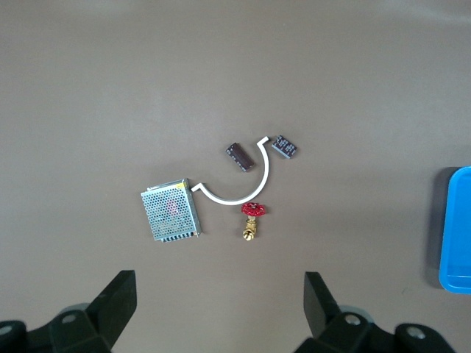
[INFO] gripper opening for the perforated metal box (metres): 0.103
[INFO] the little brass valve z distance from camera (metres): 0.598
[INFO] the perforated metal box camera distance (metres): 0.611
